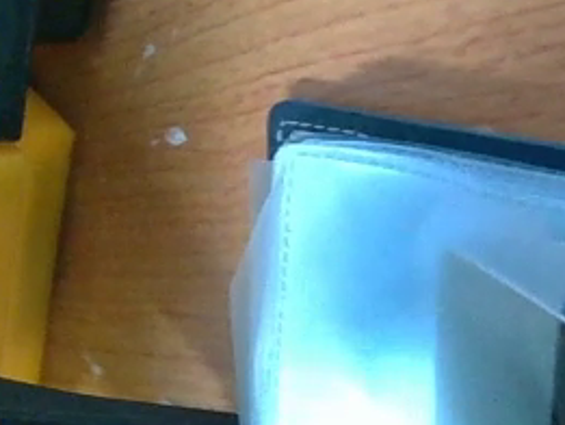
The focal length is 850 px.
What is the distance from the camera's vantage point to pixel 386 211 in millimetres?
106

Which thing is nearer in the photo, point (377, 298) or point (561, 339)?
point (561, 339)

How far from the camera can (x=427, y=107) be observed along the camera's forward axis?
0.117 meters

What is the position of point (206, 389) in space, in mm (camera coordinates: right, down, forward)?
(-15, 36, 173)

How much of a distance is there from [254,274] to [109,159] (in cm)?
7.5

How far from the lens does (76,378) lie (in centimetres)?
22.1

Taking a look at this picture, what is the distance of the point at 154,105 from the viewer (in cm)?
17.3

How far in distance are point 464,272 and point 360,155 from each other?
0.067 feet

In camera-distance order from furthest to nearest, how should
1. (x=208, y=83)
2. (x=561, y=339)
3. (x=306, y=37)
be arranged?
(x=208, y=83), (x=306, y=37), (x=561, y=339)

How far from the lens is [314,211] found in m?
0.113

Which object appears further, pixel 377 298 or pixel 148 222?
pixel 148 222

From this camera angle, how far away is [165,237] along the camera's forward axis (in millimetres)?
177

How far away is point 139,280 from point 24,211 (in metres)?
0.028

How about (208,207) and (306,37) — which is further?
(208,207)

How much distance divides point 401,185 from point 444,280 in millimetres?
13

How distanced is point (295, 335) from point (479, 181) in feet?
0.119

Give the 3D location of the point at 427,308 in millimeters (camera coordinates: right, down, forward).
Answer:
(18, 12, 104)

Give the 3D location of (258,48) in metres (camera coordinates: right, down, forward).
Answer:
(-0.004, -0.027, 0.145)

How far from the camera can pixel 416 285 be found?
0.344 ft

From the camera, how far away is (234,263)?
15.9 cm

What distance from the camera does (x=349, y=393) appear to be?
114 millimetres

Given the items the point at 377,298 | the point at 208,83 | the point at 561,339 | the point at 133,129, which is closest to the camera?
the point at 561,339
